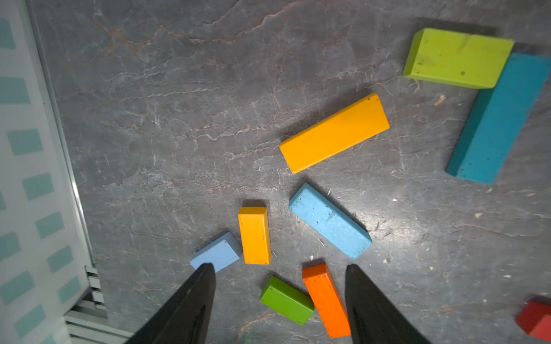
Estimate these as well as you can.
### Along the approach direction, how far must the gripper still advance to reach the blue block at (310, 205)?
8.9 centimetres.

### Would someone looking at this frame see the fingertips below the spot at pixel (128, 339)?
No.

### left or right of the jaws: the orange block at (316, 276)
Right.

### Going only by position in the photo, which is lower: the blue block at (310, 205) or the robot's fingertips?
The robot's fingertips.

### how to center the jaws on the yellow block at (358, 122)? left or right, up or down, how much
Right 6.7 centimetres, then up 4.7 centimetres.

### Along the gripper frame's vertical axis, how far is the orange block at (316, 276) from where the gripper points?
Down 10.7 centimetres.

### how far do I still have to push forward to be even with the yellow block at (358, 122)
9.6 centimetres.

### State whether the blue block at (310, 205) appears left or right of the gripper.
Right.

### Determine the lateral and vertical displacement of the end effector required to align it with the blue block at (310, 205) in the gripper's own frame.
Right 3.2 centimetres, then down 2.8 centimetres.

